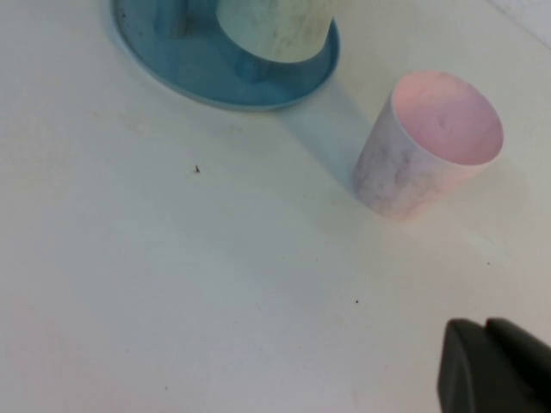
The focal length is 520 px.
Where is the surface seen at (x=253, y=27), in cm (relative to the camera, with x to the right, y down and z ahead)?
(-1.1, -12.2, 32.9)

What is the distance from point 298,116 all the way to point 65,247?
0.664 feet

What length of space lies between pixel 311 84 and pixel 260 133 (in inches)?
2.77

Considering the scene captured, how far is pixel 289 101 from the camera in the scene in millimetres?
405

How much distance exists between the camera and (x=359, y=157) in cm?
37.8

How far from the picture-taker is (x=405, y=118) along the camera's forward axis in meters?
0.37

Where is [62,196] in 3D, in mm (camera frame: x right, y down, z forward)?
(-129, -15, 322)

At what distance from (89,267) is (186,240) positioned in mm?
60

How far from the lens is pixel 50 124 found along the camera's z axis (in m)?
0.35

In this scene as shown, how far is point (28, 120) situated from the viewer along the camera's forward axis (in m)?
0.34

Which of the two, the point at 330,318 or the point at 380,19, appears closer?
the point at 330,318

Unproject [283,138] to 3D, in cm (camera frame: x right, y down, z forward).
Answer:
(1.0, -6.3, 39.5)

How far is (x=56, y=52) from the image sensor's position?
0.38 meters

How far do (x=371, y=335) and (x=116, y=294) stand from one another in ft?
0.52

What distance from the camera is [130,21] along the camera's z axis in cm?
40.8

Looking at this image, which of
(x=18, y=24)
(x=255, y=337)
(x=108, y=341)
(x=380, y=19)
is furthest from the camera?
(x=380, y=19)

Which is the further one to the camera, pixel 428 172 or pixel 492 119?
pixel 492 119

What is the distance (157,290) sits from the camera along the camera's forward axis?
12.12 inches

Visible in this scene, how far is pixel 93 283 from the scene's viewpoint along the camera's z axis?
0.984 ft

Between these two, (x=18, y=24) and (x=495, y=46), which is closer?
(x=18, y=24)

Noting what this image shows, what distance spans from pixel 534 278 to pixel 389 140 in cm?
16.9

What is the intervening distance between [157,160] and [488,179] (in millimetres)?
269

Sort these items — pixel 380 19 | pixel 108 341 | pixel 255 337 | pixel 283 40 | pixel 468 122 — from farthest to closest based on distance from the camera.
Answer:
pixel 380 19
pixel 468 122
pixel 283 40
pixel 255 337
pixel 108 341
